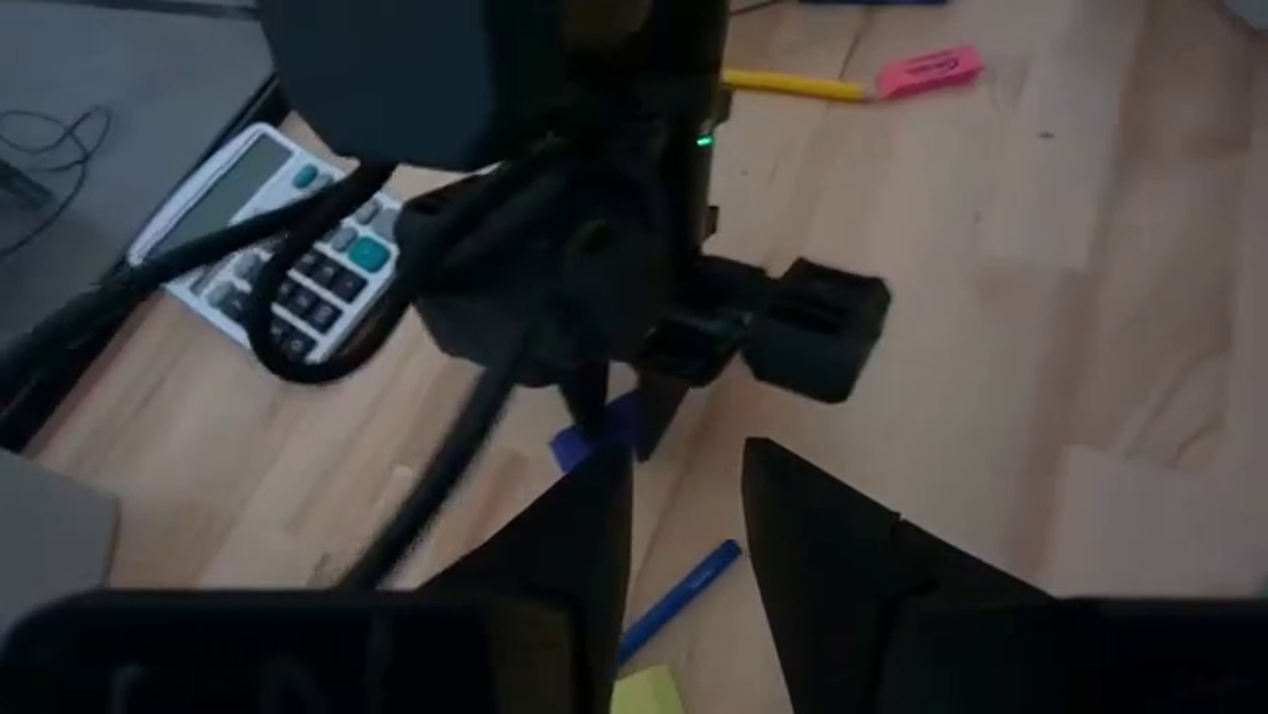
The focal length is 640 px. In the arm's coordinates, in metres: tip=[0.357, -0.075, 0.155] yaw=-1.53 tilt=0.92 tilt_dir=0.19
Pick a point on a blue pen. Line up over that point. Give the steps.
Blue pen: at (720, 558)
Spot straight below the gripper: (752, 633)
Offset right in the picture ≈ -0.010 m
Offset up in the picture ≈ 0.027 m
Picture right, in the arm's axes = (cos(yaw), sin(yaw)) = (cos(-1.53), sin(-1.53)) = (0.041, -0.999)
Picture up, in the arm's axes = (-sin(yaw), cos(yaw)) = (0.999, 0.041)
Move = offset right × picture right + offset up × picture up = -0.010 × (0.041, -0.999) + 0.027 × (0.999, 0.041) = (0.027, 0.011) m
New position = tip + move = (0.357, -0.075) + (0.027, 0.011) = (0.384, -0.064) m
Length of the move = √(0.027² + 0.011²) = 0.029 m
Lined up to begin with (within 0.02 m)? 0.029 ≥ 0.02, so no
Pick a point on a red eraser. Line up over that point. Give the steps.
Red eraser: at (948, 68)
Spot straight below the gripper: (752, 633)
Offset right in the picture ≈ 0.131 m
Offset up in the picture ≈ 0.268 m
Picture right, in the arm's axes = (cos(yaw), sin(yaw)) = (cos(-1.53), sin(-1.53)) = (0.041, -0.999)
Picture up, in the arm's axes = (-sin(yaw), cos(yaw)) = (0.999, 0.041)
Move = offset right × picture right + offset up × picture up = 0.131 × (0.041, -0.999) + 0.268 × (0.999, 0.041) = (0.273, -0.120) m
New position = tip + move = (0.357, -0.075) + (0.273, -0.120) = (0.630, -0.195) m
Length of the move = √(0.273² + (-0.120)²) = 0.298 m
Lined up to begin with (within 0.02 m)? 0.298 ≥ 0.02, so no
